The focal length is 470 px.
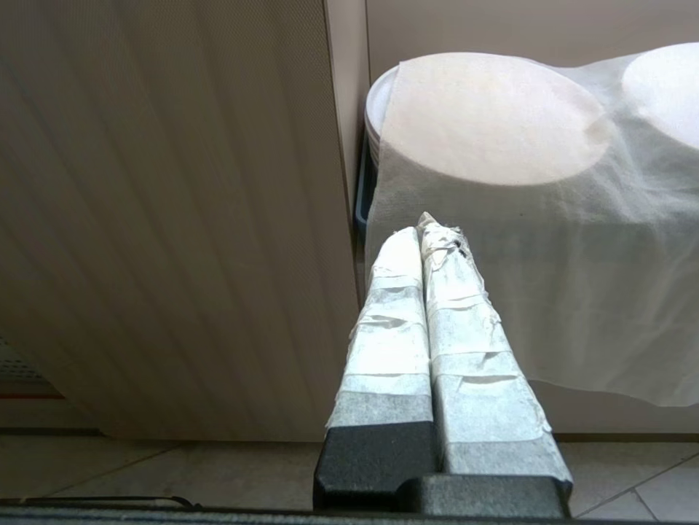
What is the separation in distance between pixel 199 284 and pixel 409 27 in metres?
0.441

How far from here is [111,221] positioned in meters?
0.404

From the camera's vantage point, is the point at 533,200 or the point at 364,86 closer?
the point at 533,200

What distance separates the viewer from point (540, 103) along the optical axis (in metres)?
0.452

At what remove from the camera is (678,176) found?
0.387 meters

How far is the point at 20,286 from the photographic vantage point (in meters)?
0.477

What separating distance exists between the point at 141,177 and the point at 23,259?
174 millimetres

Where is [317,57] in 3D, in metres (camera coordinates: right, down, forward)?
(-0.019, -0.125, 0.288)

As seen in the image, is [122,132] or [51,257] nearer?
[122,132]

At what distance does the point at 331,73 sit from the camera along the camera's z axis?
0.966 feet

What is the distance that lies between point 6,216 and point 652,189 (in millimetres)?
552

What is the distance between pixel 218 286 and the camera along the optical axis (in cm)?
44.9

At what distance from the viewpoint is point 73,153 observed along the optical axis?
358mm

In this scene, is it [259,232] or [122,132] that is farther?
[259,232]

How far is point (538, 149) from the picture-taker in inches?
15.71

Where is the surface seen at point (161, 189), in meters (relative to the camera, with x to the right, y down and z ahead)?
(-0.145, -0.056, 0.374)

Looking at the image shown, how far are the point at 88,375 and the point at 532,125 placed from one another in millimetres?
580
